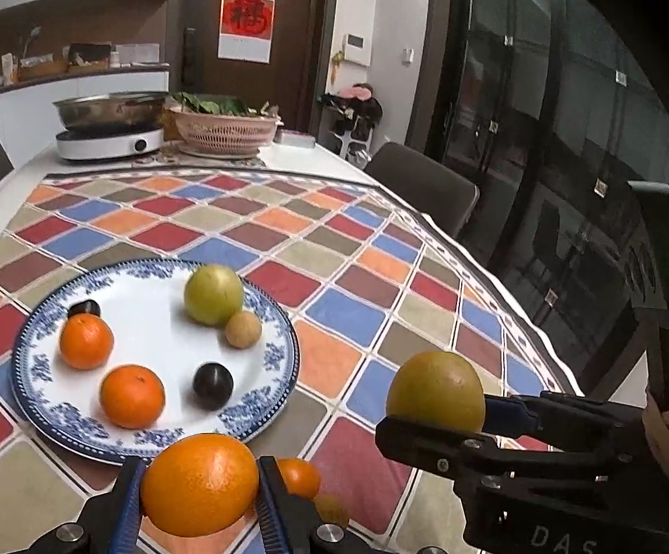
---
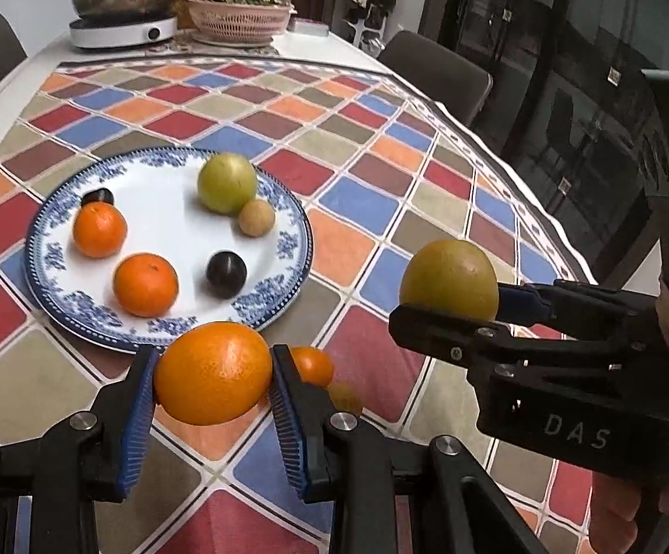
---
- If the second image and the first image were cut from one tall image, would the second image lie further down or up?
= down
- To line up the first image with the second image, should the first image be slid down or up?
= up
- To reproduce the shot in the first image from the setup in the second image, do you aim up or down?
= up
